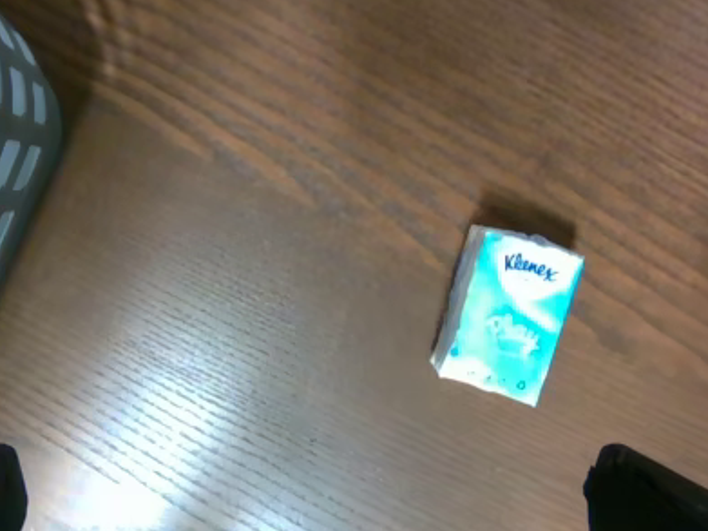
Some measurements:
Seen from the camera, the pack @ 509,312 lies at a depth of 28.2 centimeters.
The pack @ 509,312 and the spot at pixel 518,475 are 10.0 centimeters apart.
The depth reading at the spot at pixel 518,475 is 32.1 centimeters.
